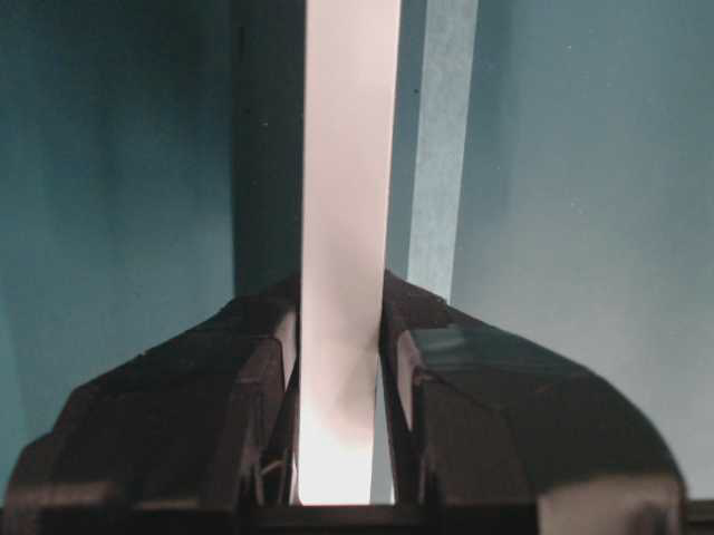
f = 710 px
- Which one is farther, camera-wise: pixel 61,176 or the board at pixel 349,167?
- Pixel 61,176
- I'd like the distance from the camera to pixel 117,203.
- Approx. 185 mm
- Measure how far the board at pixel 349,167 and pixel 61,176 are from each other.
- Approx. 95 mm
- What's the depth of pixel 684,372 in this frame?
- Approx. 206 mm
- What is the depth value of pixel 220,113?
- Approx. 176 mm
- what is distance of pixel 92,52 to the camera
- Approx. 171 mm
